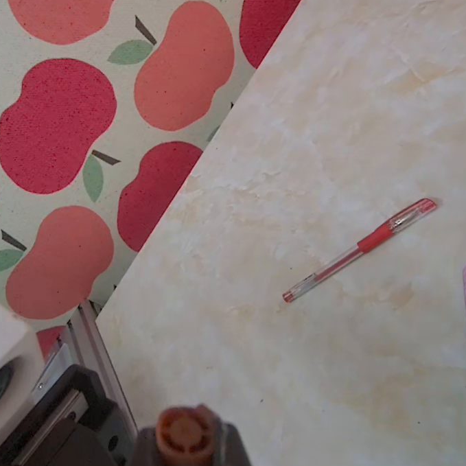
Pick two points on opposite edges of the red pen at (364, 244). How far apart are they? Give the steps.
Physical size ≈ 15.1 cm
Edge pixels: (283, 297), (433, 200)
Size in pixels = √((433 − 283)² + (297 − 200)²) = 179 px
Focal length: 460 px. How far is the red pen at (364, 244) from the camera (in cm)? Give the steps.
Distance from the camera = focal length × physical size ÷ size in pixels = 460 × 15.1 ÷ 179 = 38.8 cm
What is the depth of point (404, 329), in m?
0.344
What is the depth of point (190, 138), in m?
0.733
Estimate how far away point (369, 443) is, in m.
0.326
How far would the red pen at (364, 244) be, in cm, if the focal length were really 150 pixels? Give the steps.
Distance from the camera = focal length × physical size ÷ size in pixels = 150 × 15.1 ÷ 179 = 12.7 cm
